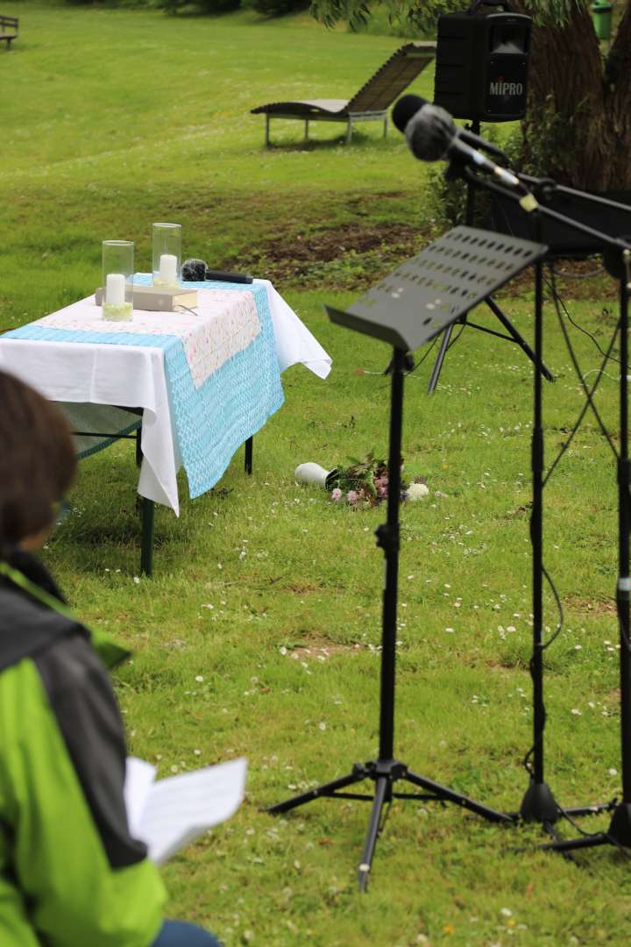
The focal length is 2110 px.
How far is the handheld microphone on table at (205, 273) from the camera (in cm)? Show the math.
Opposite edges: (181, 274), (253, 278)
Actual span ~ 38.8 cm
Apparent span = sqrt((253 - 181)**2 + (278 - 274)**2) = 72 px
Depth = focal length * actual span / apparent span = 2110 * 38.8 / 72 = 1137.1 cm
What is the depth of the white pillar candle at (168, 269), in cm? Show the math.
Opposite edges: (169, 254), (169, 285)
Actual span ~ 15.0 cm
Apparent span = 285 - 254 = 31 px
Depth = focal length * actual span / apparent span = 2110 * 15.0 / 31 = 1021.0 cm
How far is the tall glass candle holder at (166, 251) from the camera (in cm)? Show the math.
Opposite edges: (166, 223), (166, 287)
Actual span ~ 33.5 cm
Apparent span = 287 - 223 = 64 px
Depth = focal length * actual span / apparent span = 2110 * 33.5 / 64 = 1104.5 cm
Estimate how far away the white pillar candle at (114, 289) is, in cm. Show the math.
Opposite edges: (116, 273), (114, 306)
Actual span ~ 14.5 cm
Apparent span = sqrt((116 - 114)**2 + (306 - 273)**2) = 33 px
Depth = focal length * actual span / apparent span = 2110 * 14.5 / 33 = 927.1 cm
